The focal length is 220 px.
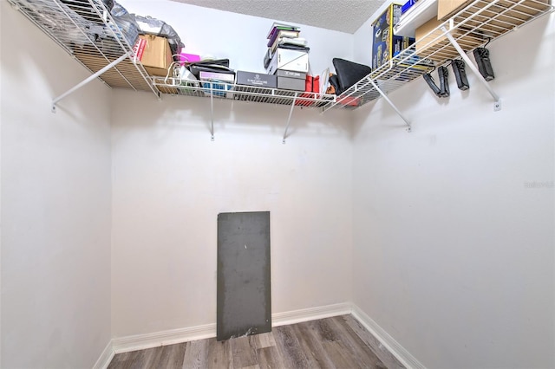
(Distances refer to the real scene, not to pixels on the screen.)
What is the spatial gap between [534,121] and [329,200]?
136cm

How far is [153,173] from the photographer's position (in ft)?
5.53

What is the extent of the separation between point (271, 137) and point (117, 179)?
123 cm

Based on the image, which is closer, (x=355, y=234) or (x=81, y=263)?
(x=81, y=263)

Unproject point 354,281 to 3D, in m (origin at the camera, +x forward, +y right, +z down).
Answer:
(2.10, 0.74, 0.93)

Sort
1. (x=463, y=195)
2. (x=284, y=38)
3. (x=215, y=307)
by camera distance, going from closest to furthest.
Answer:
(x=463, y=195)
(x=284, y=38)
(x=215, y=307)

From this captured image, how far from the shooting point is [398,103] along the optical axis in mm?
1579

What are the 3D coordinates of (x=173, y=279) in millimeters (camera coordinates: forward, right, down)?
(1734, -822, 754)

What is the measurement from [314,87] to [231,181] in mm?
984

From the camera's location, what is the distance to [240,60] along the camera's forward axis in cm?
182

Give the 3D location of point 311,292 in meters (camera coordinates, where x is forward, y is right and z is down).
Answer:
(2.03, 0.32, 1.00)

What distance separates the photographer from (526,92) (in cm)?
92

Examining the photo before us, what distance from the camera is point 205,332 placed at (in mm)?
1781

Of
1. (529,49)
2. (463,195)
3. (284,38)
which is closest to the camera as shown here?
(529,49)

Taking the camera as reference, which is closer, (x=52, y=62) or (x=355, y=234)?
(x=52, y=62)

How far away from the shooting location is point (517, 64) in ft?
3.11

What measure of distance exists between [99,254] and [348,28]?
2713 mm

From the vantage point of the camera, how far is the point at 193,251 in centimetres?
177

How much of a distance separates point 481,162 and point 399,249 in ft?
2.56

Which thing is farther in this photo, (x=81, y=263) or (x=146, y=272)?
(x=146, y=272)

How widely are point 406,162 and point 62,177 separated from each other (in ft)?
6.71

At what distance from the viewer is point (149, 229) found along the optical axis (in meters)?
1.69

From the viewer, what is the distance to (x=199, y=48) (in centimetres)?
175
